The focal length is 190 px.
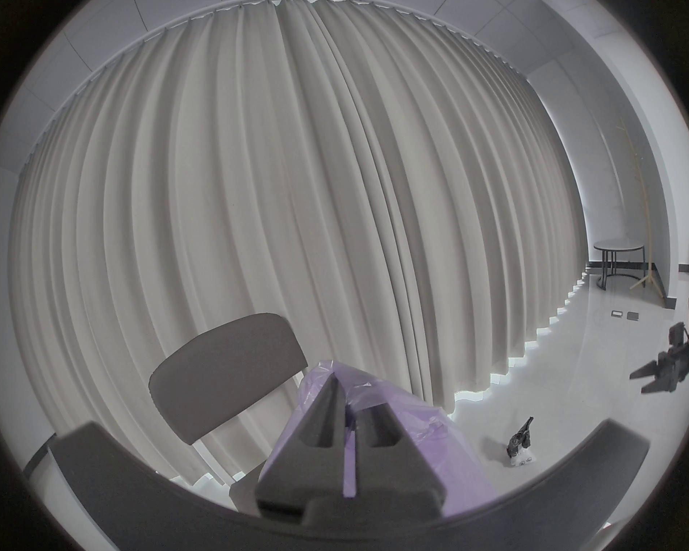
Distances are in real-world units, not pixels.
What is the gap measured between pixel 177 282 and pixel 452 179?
1079 mm

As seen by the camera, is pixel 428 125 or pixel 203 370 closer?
pixel 203 370

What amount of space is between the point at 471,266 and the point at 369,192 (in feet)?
1.729

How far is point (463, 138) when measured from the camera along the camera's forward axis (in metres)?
0.662

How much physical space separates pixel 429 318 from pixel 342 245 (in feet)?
1.449

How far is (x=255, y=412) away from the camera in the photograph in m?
0.530

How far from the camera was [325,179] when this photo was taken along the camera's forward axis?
56.9 cm

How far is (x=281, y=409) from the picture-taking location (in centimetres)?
59.7

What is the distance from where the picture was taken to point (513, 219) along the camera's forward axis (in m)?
0.725

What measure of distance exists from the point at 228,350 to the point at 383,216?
1.887ft

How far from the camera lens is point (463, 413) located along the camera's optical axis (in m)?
0.733

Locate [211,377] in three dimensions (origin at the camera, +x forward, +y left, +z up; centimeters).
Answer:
(34.1, 30.5, -23.4)

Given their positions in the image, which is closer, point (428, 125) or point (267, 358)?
point (267, 358)

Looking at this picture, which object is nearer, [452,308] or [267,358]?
[267,358]

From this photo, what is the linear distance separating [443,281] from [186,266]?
2.882ft

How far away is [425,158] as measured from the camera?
26.17 inches

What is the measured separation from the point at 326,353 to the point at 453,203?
77.1cm

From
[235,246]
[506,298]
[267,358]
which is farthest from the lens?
[506,298]

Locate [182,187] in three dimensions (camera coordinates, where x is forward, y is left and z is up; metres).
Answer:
(0.433, 0.502, 0.273)

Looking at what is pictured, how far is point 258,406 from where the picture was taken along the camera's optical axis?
541 millimetres

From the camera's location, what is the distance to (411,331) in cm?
61.5

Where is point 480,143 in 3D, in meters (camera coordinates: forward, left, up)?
(0.683, -0.670, 0.650)

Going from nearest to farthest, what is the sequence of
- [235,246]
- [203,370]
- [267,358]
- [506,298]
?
[203,370]
[267,358]
[235,246]
[506,298]
